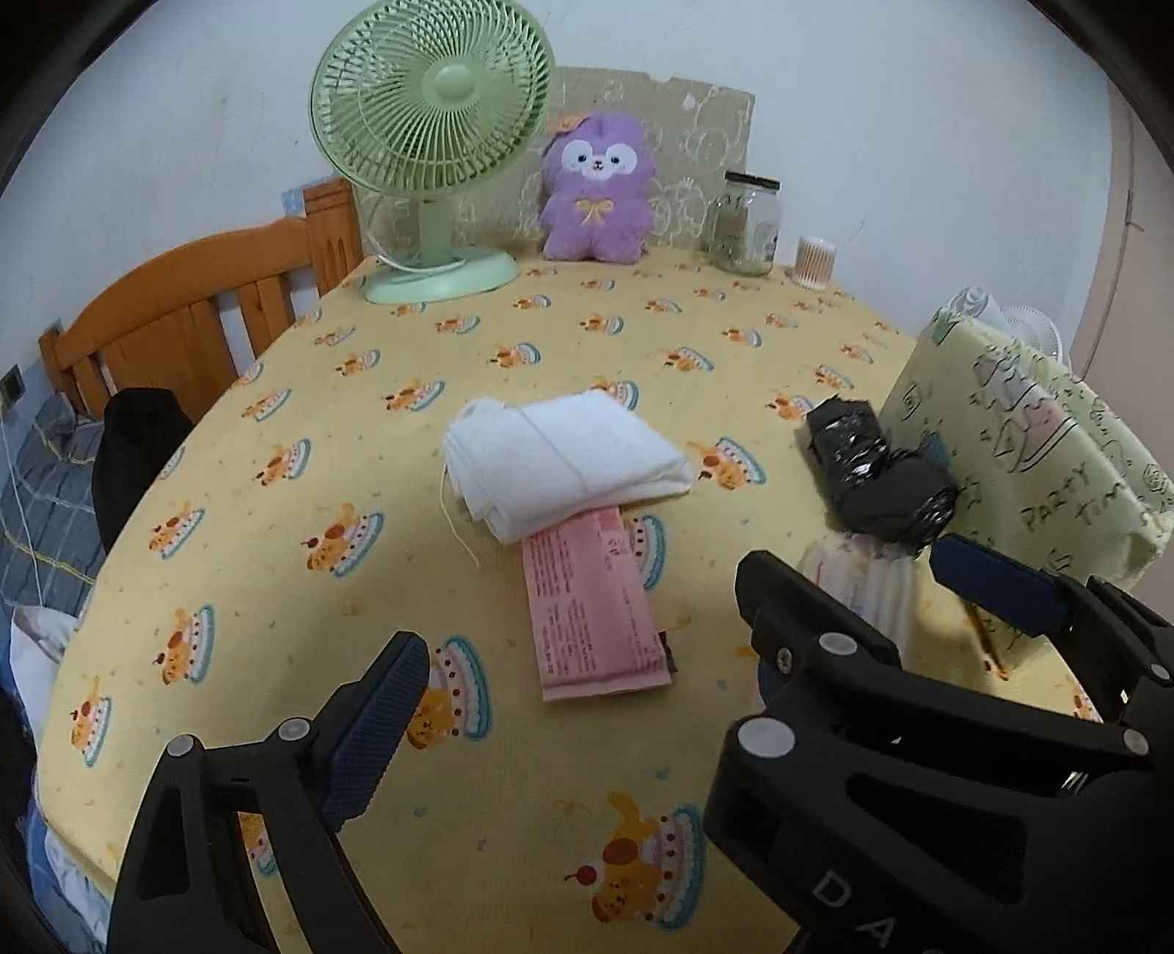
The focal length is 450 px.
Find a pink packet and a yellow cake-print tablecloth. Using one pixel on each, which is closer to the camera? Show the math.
Pink packet: at (591, 610), depth ≈ 14.4 cm
Yellow cake-print tablecloth: at (309, 412), depth ≈ 24.0 cm
Compare the depths: 14.4 < 24.0
Closer to the camera: pink packet
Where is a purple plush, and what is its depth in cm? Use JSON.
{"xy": [596, 188], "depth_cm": 43.1}
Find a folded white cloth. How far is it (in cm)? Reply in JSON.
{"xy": [566, 459], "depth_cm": 16.8}
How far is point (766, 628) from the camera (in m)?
0.08
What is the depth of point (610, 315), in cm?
35.3
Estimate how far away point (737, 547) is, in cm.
17.8
